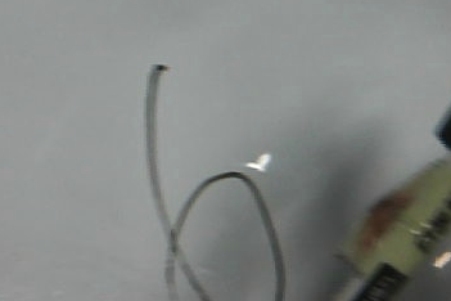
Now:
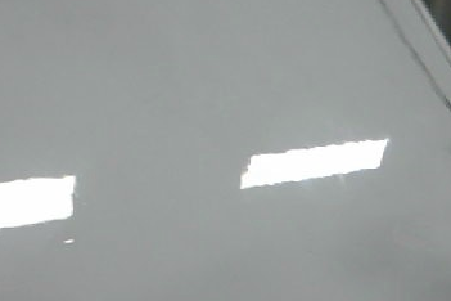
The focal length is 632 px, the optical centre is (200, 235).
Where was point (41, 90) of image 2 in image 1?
out of view
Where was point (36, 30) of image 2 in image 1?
out of view
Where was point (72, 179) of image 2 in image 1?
out of view
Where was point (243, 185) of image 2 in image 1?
out of view
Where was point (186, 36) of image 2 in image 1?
out of view
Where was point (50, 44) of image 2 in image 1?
out of view
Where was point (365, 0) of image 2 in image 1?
out of view
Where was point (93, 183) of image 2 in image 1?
out of view
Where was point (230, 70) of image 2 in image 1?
out of view
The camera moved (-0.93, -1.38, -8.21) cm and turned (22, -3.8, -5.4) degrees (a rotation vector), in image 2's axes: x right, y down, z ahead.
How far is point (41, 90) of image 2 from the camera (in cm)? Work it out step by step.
Match in image 1: out of view, so can't triangulate
Estimated depth ≈ 35.5 cm
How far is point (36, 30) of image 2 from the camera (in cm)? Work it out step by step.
Match in image 1: out of view, so can't triangulate
Estimated depth ≈ 37.2 cm
